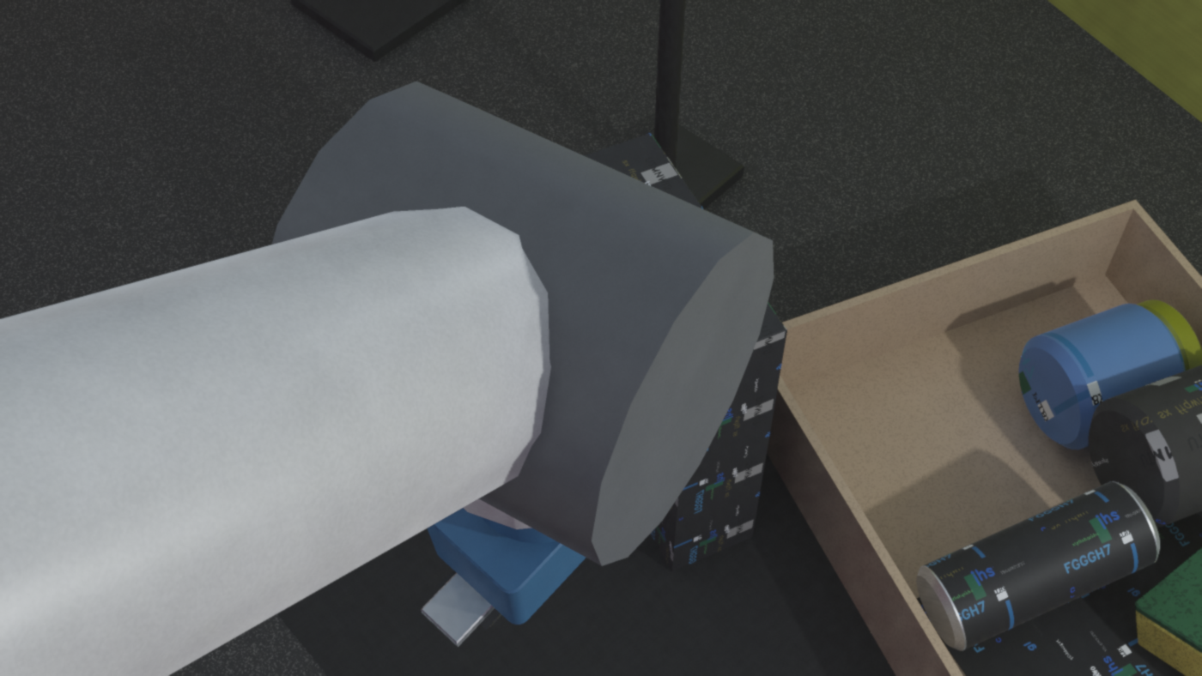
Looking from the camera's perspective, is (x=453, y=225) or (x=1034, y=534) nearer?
(x=453, y=225)

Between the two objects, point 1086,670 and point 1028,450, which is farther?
point 1028,450

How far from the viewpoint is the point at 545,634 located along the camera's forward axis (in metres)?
0.917

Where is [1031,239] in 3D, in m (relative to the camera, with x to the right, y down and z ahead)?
(0.291, -0.066, 1.010)

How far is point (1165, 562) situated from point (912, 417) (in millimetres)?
184

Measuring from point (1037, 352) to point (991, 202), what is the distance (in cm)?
19.8

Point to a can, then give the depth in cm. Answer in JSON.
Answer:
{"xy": [1038, 564], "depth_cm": 85.3}

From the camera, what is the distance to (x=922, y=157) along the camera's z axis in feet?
3.802

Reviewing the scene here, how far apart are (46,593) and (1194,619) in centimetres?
77.9

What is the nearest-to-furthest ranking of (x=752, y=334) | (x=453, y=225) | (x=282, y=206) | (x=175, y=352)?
1. (x=175, y=352)
2. (x=453, y=225)
3. (x=752, y=334)
4. (x=282, y=206)

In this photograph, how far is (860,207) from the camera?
3.700 feet

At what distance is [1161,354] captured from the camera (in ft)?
3.116

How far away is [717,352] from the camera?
332 millimetres

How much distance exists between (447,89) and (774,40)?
0.895 ft

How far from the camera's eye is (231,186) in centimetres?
113.9

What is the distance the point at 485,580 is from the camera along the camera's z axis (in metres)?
0.452

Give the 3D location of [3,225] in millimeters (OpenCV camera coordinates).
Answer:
(-446, -84, 1115)

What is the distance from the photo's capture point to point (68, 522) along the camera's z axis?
0.655ft
